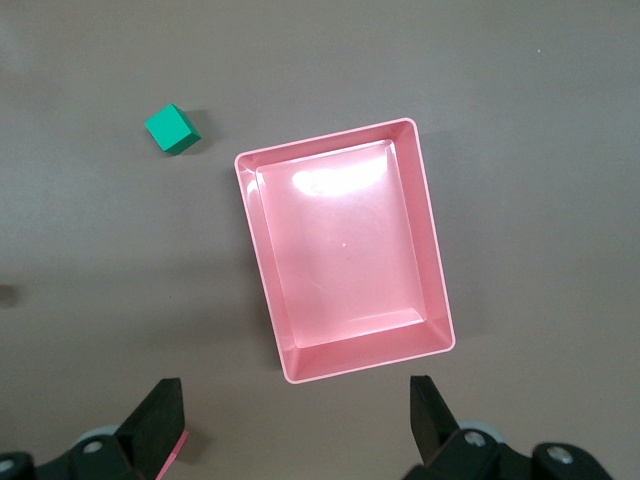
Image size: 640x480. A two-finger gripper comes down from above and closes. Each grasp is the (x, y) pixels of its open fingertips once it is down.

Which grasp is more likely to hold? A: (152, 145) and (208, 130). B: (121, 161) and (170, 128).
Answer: A

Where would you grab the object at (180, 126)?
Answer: [[163, 106], [192, 153]]

